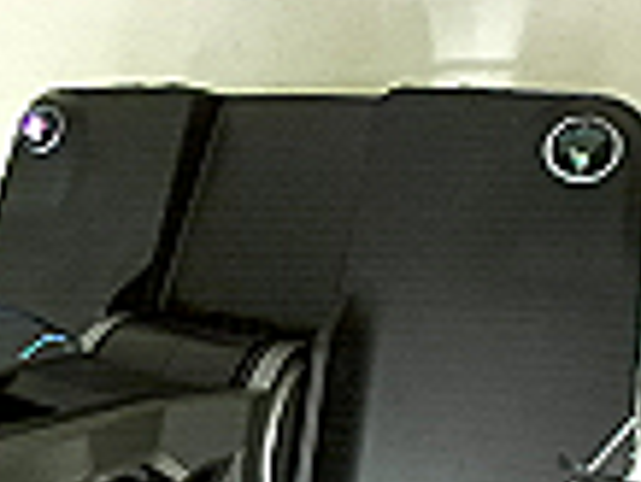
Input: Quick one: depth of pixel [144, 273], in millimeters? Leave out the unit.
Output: 509
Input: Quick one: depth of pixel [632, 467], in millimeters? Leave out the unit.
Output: 366
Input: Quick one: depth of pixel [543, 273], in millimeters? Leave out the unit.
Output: 401
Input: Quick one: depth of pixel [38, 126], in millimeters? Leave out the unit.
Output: 583
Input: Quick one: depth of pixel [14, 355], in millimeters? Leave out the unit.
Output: 547
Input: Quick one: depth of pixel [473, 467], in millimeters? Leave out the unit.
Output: 387
